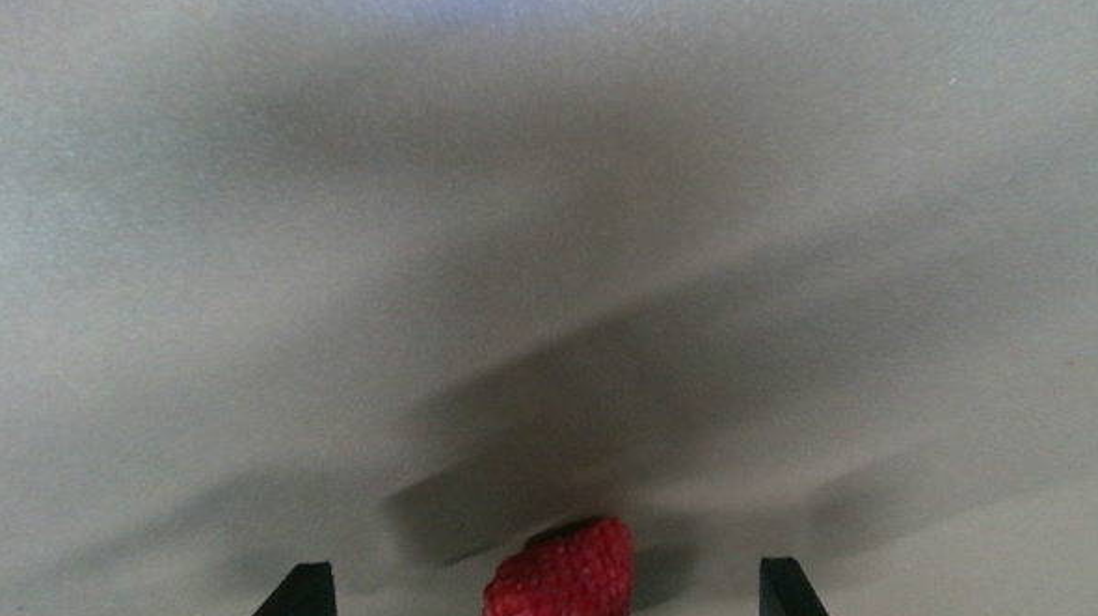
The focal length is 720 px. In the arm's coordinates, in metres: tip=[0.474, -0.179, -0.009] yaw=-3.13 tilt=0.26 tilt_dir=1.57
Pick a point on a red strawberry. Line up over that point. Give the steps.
Red strawberry: pixel (557, 596)
Where the gripper would land: (549, 572)
Offset right in the picture ≈ 0.003 m
Offset up in the picture ≈ 0.008 m (as if seen from straight overhead; perspective puts the point's pixel below the landing spot)
Picture right, in the arm's axes = (cos(yaw), sin(yaw)) = (cos(-3.13), sin(-3.13)) = (-1.000, -0.012)
Picture up, in the arm's axes = (-sin(yaw), cos(yaw)) = (0.012, -1.000)
Move = offset right * picture right + offset up * picture up = 0.003 * (-1.000, -0.012) + 0.008 * (0.012, -1.000) = (-0.003, -0.008) m
Goal = tip + move = (0.474, -0.179) + (-0.003, -0.008) = (0.471, -0.187) m
Length of the move = sqrt((-0.003)^2 + (-0.008)^2) = 0.009 m
Lined up before the move (within 0.02 m)? 0.009 < 0.02, so yes
